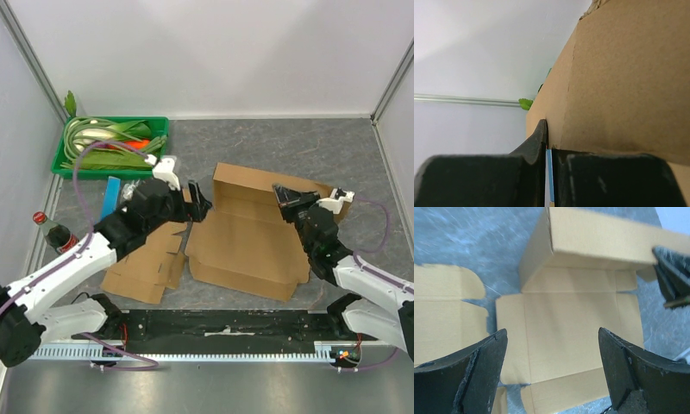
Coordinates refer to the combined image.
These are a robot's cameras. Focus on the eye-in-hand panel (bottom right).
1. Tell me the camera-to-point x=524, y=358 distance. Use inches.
12.8 inches
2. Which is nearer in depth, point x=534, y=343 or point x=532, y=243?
point x=532, y=243
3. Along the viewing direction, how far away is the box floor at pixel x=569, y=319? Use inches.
15.0 inches
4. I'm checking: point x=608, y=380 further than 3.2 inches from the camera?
yes
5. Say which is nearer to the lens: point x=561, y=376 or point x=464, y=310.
point x=464, y=310
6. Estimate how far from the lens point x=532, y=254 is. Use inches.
9.9 inches
